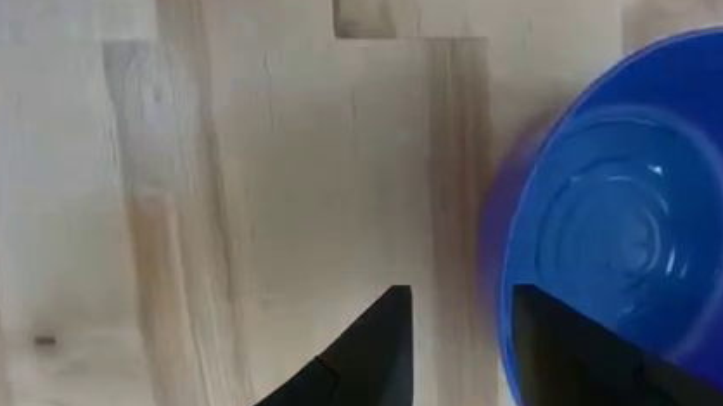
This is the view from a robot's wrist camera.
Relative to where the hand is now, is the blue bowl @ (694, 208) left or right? right
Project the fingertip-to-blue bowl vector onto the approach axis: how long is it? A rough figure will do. 0.07 meters
